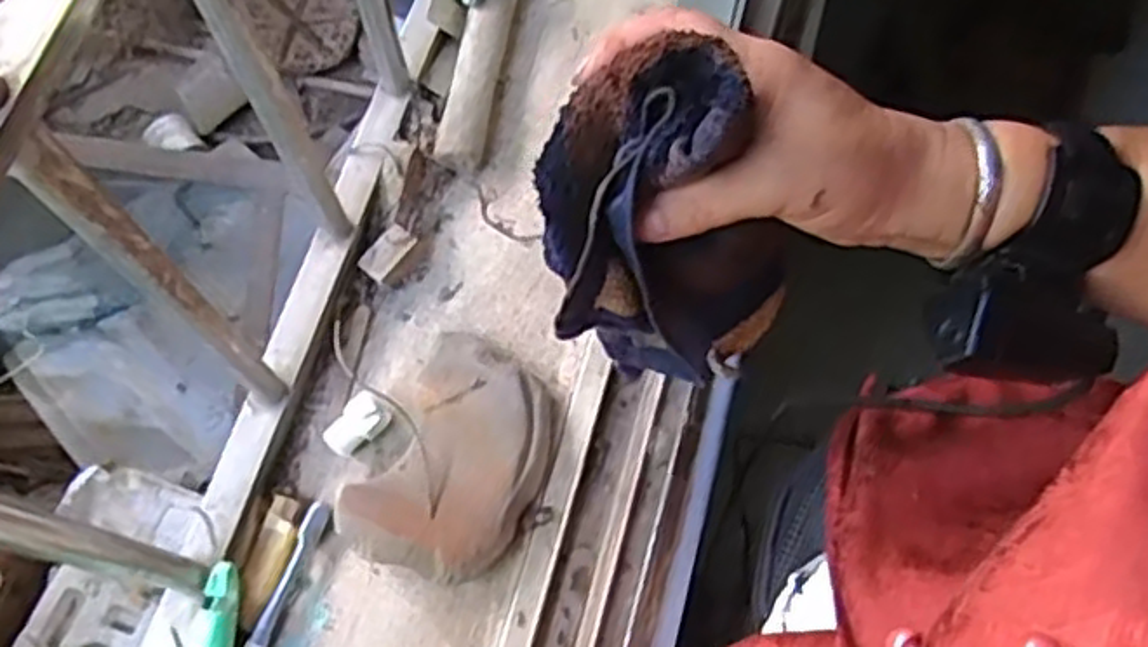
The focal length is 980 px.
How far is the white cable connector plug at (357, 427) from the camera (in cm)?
61.5
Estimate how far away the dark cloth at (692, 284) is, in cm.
37.4
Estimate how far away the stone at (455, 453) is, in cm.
59.3
